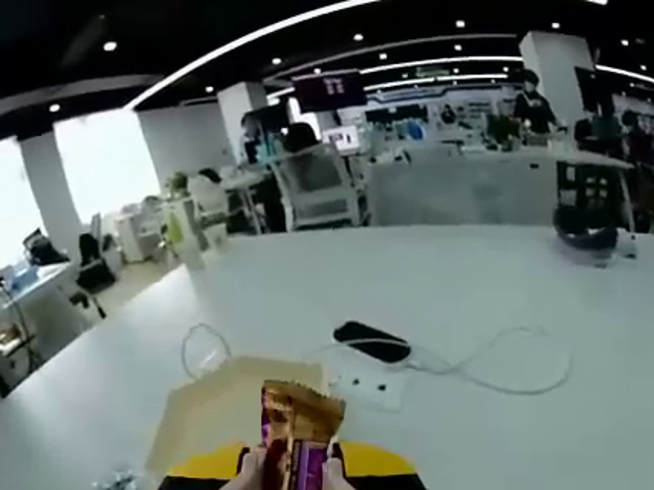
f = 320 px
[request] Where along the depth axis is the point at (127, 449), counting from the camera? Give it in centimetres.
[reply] 27.8 cm
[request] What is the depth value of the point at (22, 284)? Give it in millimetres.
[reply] 1537 mm
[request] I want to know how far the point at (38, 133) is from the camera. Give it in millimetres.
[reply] 3191 mm
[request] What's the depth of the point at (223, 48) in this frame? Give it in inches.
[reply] 139.5 in
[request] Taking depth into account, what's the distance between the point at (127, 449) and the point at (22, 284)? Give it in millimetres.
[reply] 2301 mm
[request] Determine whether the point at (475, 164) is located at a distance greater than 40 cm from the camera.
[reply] yes
